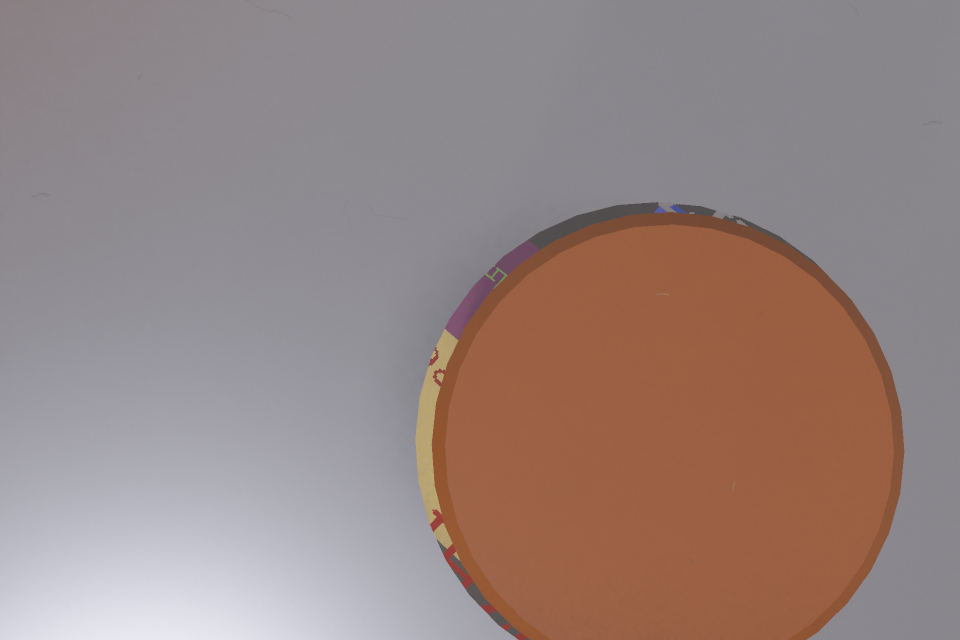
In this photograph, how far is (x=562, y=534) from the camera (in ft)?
0.88

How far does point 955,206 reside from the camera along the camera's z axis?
398 millimetres

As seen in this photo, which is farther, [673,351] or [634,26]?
[634,26]

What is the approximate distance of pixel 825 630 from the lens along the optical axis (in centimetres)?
39.6

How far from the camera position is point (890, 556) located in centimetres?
39.7

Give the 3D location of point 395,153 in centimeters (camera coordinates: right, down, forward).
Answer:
(-1.8, -3.6, 39.8)

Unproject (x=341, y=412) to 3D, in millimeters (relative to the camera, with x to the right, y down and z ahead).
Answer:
(-30, 20, 397)

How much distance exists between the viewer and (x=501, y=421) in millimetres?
269

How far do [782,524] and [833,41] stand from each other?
0.533 feet

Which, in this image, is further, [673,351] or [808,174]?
[808,174]

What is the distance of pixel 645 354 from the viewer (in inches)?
10.58

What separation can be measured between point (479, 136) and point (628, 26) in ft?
0.13

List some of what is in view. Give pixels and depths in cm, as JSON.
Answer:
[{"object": "jar", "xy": [659, 434], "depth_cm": 26.9}]

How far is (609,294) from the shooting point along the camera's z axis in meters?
0.27

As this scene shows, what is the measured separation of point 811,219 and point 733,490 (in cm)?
14.2

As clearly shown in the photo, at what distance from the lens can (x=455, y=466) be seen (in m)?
0.27
